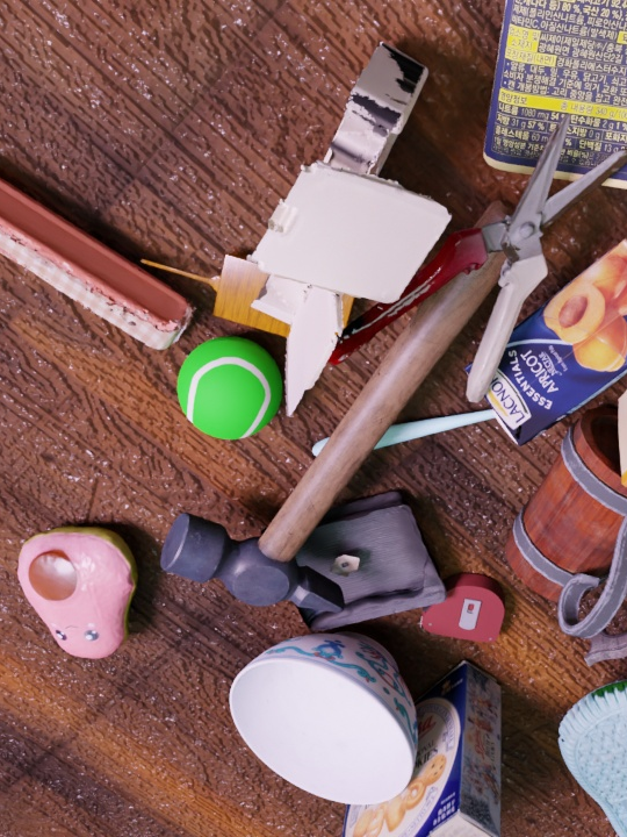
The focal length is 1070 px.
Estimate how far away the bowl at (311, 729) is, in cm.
78.9
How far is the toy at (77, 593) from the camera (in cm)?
77.9
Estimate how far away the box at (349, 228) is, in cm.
55.4
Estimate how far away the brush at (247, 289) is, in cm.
66.5
